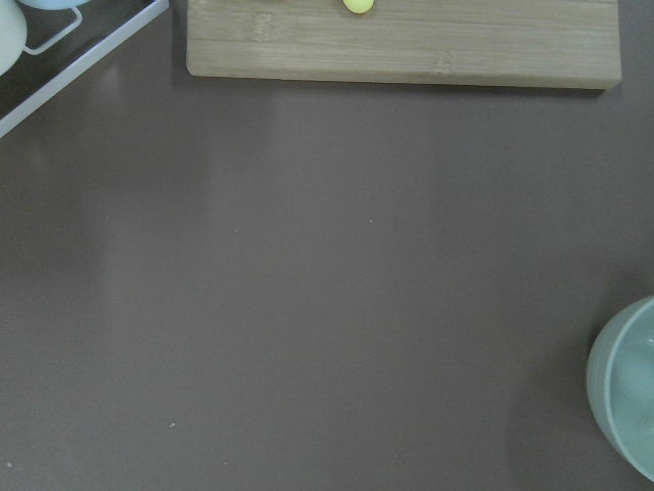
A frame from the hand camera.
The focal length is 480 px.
For this image, determine the depth of pixel <37, 249>. Roughly is fine. Tell me briefly.
=> Close to 33 cm.
What's the z-distance of pixel <37, 55> from the camera? Roughly is fine. Tell me briefly.
=> Around 34 cm.
What's the camera depth reading for pixel <457, 184>? Roughly is fine. Tell me briefly.
=> I'd estimate 37 cm.
